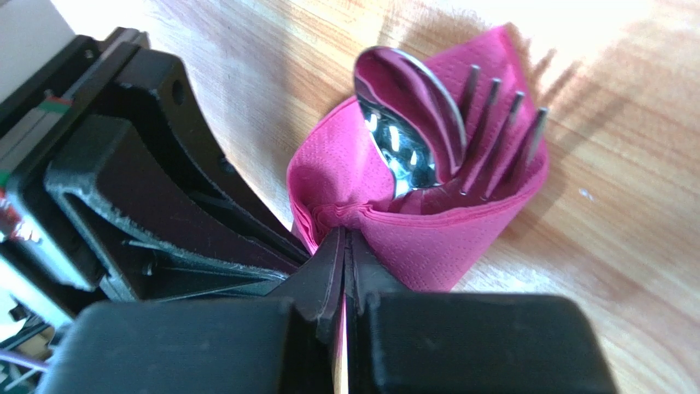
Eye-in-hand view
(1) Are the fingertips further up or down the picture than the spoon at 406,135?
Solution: down
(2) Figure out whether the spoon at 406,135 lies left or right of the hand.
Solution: right
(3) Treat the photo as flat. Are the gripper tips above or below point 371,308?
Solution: above
